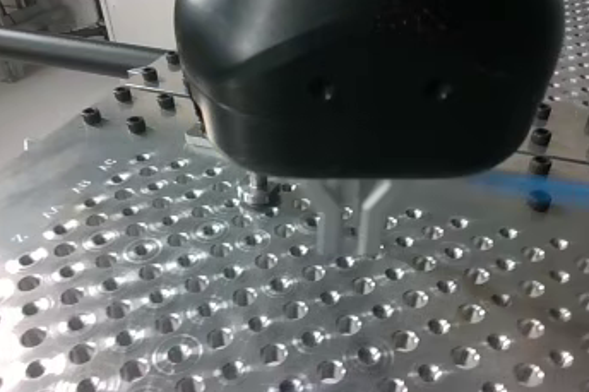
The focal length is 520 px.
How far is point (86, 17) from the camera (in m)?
2.08
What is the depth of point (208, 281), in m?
0.20
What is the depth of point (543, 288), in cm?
19.8
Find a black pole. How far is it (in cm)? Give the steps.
Location: (101, 57)
Endpoints: (50, 64), (54, 35)
Apparent size = sqrt((54 - 50)^2 + (64 - 35)^2) = 29 px
Physical size ≈ 2.6 cm
Depth = focal length * physical size / apparent size = 520 * 2.6 / 29 = 46.6 cm
